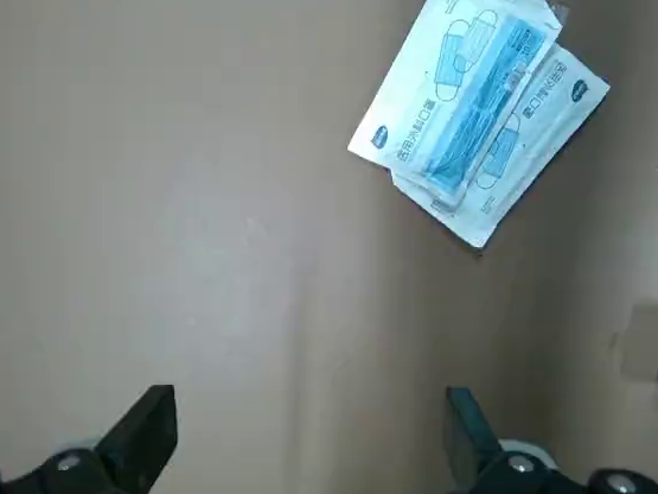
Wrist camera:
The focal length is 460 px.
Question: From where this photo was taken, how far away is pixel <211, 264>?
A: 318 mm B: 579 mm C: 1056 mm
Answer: B

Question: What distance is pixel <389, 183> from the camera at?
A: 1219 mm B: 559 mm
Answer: B

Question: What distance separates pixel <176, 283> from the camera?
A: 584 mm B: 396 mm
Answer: A

